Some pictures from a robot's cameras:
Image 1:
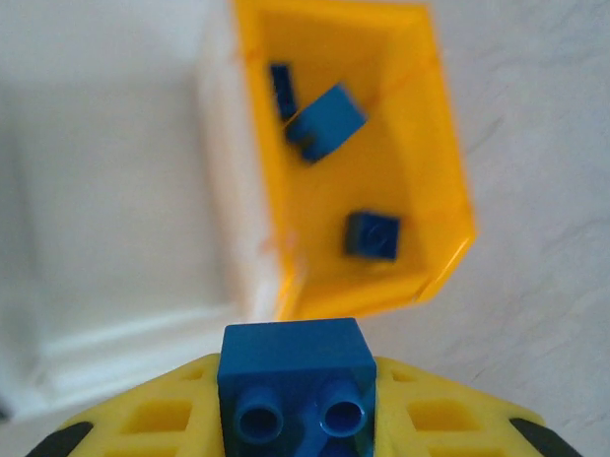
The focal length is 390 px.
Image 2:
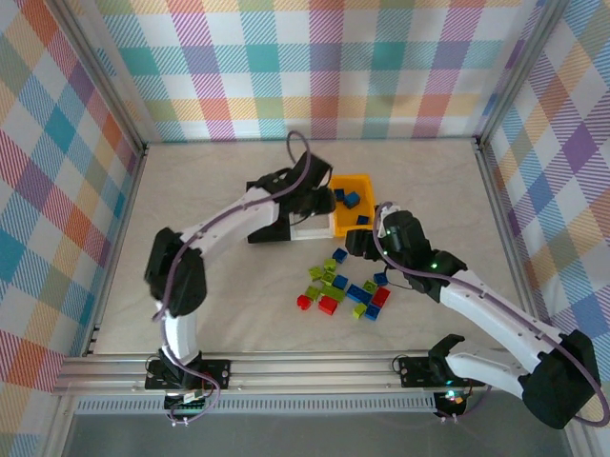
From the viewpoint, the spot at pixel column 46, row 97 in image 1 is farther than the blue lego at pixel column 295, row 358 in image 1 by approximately 0.133 m.
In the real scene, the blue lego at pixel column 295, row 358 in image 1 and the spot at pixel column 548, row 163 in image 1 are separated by 0.383 m, point to point.
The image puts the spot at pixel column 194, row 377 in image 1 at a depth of 0.079 m.
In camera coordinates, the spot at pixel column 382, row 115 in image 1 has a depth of 0.267 m.
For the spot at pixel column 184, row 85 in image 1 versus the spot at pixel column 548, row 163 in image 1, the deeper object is the spot at pixel column 548, row 163 in image 1.
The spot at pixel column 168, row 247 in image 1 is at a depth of 0.230 m.
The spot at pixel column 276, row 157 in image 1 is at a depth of 0.180 m.
